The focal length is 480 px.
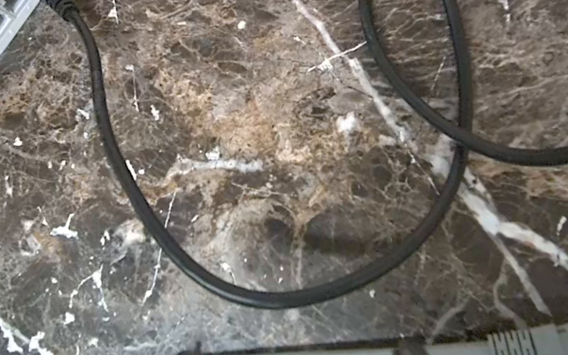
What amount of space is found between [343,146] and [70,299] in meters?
0.140

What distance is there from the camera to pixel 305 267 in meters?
0.200

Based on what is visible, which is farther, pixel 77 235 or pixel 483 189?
pixel 77 235

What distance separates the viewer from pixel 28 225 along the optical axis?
24.3 centimetres

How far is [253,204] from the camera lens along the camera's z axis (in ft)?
0.689

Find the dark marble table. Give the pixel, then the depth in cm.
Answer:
[284,90], 21.1 cm

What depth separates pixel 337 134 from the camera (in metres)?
0.201

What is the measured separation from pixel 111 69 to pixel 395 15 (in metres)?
0.142

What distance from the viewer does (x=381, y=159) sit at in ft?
0.639

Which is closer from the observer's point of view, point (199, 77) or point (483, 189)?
point (483, 189)

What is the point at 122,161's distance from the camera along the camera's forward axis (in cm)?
22.4

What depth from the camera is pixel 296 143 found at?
0.678 feet

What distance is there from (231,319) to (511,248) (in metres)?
0.112

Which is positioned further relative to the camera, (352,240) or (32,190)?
(32,190)

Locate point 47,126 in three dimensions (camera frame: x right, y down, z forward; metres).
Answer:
(-0.120, -0.026, 0.247)

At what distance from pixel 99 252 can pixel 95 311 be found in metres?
0.024

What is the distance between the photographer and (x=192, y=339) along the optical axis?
8.36 inches

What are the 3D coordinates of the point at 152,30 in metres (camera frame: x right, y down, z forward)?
(-0.065, -0.069, 0.234)
